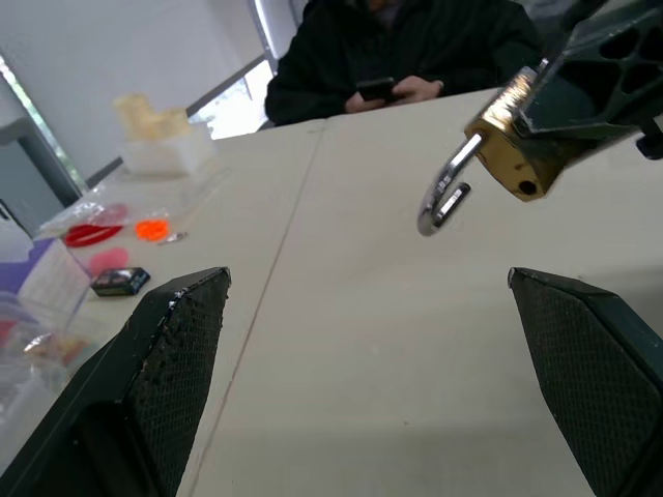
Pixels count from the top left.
The camera sees the brass padlock at (515, 155) at a depth of 98mm.
Comparing point (499, 153) and point (75, 227), the more distant object is point (75, 227).
Of point (128, 100) and point (21, 402), nearest the camera position is point (21, 402).
From where the picture was taken, point (609, 348) is about 65mm away.
From where the picture was taken, point (56, 222) is about 538mm away.
Looking through the camera, point (132, 222) is about 496mm away.
